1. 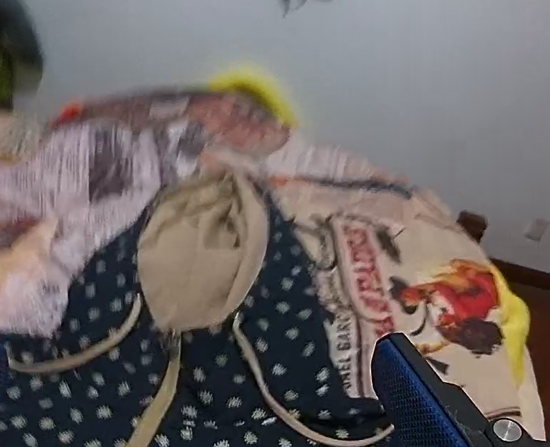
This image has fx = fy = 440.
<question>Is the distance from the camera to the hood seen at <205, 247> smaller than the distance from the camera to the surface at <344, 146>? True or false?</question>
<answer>true</answer>
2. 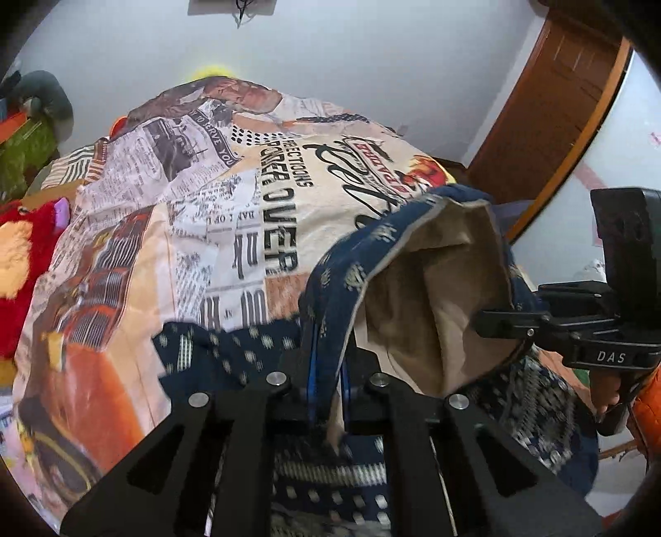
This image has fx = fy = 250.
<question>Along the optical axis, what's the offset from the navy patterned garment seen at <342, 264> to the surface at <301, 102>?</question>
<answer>0.451 m</answer>
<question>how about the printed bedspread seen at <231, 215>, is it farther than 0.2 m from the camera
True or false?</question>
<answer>true</answer>
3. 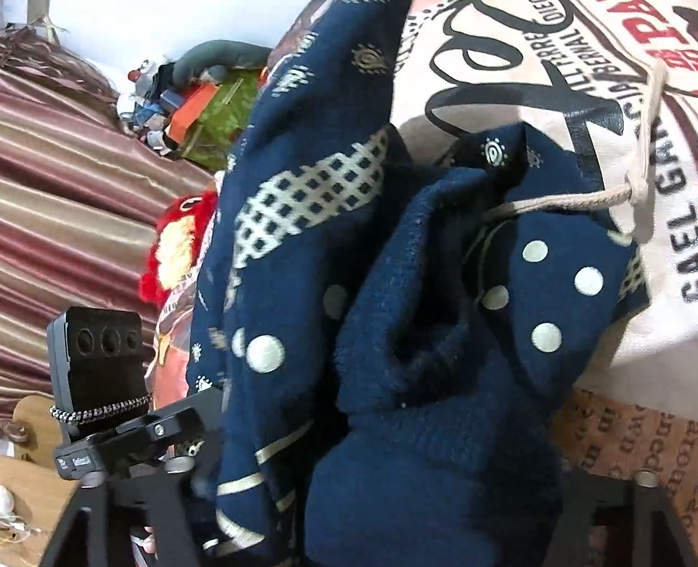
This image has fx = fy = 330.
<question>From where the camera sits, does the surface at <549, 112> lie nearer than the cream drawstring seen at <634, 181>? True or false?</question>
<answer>false</answer>
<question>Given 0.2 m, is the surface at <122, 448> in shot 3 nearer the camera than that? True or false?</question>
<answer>true</answer>
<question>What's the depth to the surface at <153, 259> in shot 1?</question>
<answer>0.433 m</answer>
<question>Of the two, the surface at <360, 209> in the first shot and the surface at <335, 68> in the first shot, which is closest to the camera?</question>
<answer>the surface at <360, 209> in the first shot</answer>
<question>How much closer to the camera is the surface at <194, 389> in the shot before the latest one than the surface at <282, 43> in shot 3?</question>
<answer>0.275 m</answer>
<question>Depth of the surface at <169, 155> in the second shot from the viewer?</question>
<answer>0.361 m</answer>
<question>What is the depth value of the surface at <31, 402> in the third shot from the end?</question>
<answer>0.304 m</answer>
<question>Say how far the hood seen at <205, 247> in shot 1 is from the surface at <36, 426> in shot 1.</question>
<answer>0.236 m</answer>
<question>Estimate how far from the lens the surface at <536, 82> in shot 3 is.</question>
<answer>0.104 m</answer>
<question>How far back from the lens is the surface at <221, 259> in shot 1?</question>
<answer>0.410 m</answer>
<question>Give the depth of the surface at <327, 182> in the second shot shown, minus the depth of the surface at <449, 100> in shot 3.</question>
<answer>0.214 m</answer>
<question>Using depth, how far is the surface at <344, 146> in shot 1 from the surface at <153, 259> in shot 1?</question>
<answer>1.225 m</answer>
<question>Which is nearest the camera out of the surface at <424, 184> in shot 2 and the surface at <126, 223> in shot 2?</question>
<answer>the surface at <126, 223> in shot 2</answer>
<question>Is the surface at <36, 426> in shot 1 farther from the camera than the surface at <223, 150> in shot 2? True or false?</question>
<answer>false</answer>
